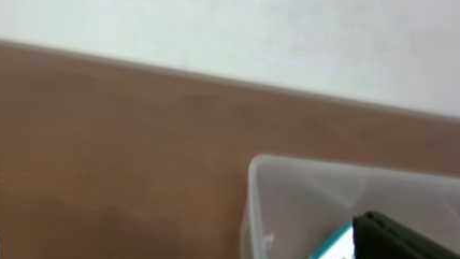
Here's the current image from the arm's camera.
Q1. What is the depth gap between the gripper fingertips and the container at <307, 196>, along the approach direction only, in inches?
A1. 8.4 in

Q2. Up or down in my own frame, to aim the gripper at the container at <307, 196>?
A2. Down

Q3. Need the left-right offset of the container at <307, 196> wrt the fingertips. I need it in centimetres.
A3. Right by 12.5 cm

